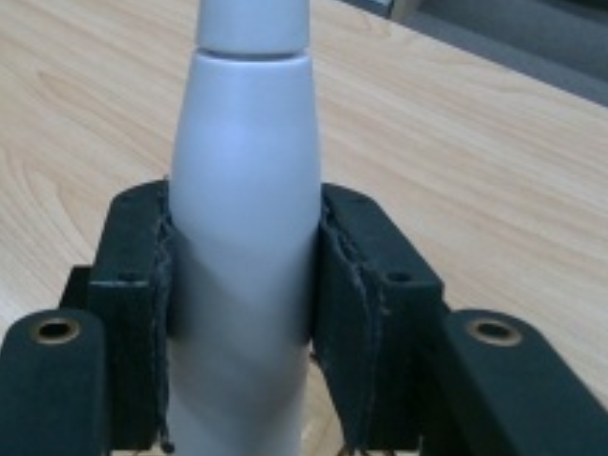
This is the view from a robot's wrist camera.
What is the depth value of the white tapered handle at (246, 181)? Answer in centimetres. 8.8 cm.
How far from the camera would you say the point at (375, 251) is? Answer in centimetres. 8.5 cm.
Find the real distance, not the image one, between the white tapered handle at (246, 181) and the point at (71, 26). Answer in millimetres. 308 mm.
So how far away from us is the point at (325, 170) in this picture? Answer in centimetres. 30.4 cm.
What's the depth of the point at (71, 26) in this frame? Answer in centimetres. 34.3 cm.
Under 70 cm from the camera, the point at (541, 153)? Yes.
